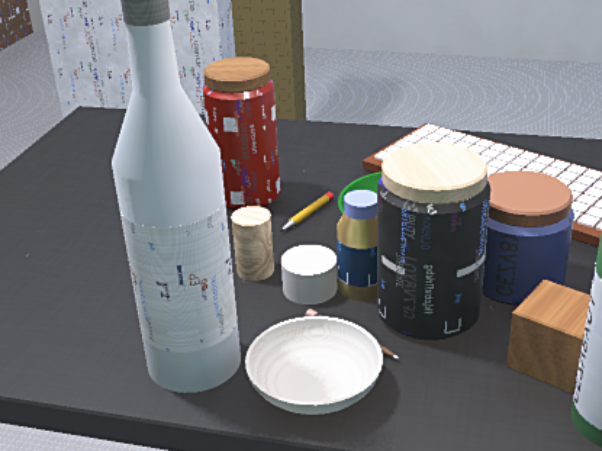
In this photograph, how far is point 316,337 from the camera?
0.681m

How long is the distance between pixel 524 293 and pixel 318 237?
22.1 cm

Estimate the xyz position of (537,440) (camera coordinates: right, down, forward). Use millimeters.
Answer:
(168, 153, 592)

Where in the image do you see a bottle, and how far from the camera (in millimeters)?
(357, 245), 717 millimeters

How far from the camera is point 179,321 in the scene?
0.615 m

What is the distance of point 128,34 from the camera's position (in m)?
0.536

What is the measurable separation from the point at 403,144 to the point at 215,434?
1.585 ft

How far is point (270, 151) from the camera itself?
872mm

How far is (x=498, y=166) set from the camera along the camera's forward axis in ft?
3.036

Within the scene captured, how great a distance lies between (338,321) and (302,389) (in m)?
0.066

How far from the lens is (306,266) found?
0.740 m

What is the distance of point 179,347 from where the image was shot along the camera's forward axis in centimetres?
62.8

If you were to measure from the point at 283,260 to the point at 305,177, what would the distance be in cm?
22.6

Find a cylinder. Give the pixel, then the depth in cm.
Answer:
(253, 242), 75.9 cm

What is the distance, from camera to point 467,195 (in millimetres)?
627

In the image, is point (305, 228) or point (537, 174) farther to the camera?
point (305, 228)

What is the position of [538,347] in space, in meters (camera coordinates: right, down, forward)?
(0.180, 0.092, 0.631)
